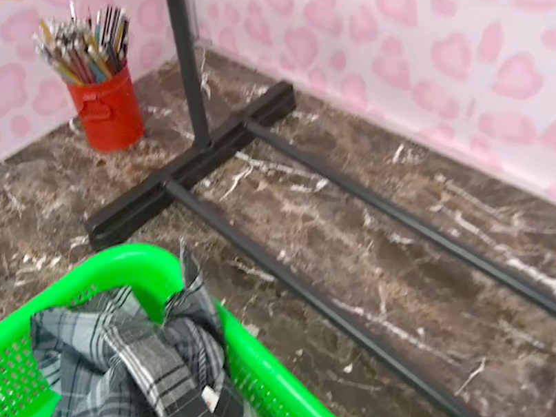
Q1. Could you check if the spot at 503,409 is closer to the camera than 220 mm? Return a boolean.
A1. False

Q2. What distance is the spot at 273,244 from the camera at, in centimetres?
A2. The spot at 273,244 sits about 59.2 cm away.

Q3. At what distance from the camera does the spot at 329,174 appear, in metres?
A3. About 0.634 m from the camera.

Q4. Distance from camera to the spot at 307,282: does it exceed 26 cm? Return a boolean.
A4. True

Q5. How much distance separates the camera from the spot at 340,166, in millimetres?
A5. That's 676 mm.

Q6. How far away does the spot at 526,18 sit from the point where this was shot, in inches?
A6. Maybe 21.7 in.

